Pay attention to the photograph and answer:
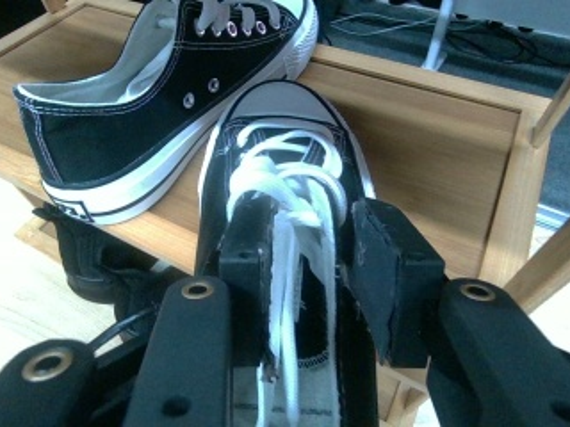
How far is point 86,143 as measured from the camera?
0.184 m

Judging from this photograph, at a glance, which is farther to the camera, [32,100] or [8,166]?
[8,166]

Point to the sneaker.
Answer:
(282, 178)

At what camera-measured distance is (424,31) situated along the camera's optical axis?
5.408 ft

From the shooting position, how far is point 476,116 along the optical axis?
10.59 inches

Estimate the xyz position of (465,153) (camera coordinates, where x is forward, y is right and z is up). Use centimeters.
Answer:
(24.8, 11.5, 3.8)

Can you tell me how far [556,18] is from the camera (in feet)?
4.946

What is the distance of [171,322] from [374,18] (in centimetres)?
193.1

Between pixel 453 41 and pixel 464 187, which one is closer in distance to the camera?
pixel 464 187

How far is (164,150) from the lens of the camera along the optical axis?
216mm

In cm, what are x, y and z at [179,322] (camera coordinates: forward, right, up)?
(6.2, -1.7, -1.8)

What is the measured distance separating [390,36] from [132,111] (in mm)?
1682

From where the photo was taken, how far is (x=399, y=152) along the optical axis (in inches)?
9.94

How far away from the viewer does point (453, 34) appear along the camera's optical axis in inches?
67.60

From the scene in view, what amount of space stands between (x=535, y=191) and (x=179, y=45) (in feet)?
0.708

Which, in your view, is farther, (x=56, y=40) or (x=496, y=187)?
(x=56, y=40)

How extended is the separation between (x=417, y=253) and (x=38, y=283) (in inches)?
17.81

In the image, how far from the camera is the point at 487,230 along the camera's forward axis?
0.214 metres
